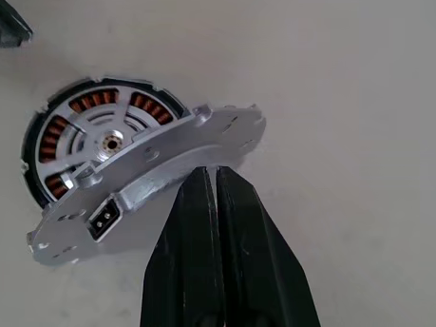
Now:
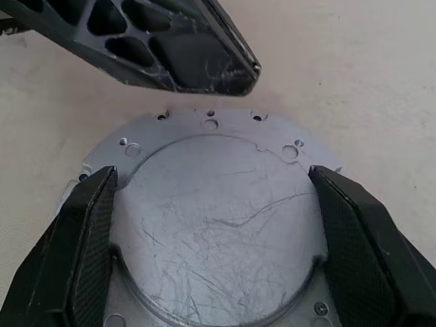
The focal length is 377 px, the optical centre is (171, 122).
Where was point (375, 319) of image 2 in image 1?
on the gripper
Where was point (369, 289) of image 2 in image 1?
on the gripper
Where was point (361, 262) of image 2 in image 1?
on the gripper
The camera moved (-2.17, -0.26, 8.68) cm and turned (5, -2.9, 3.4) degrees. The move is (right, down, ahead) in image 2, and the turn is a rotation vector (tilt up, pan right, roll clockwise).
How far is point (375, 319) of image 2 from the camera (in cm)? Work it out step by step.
In image 1: it moves with the camera, so can't triangulate
Estimated depth ≈ 6.7 cm
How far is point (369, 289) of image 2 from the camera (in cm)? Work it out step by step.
In image 1: it moves with the camera, so can't triangulate
Estimated depth ≈ 6.9 cm
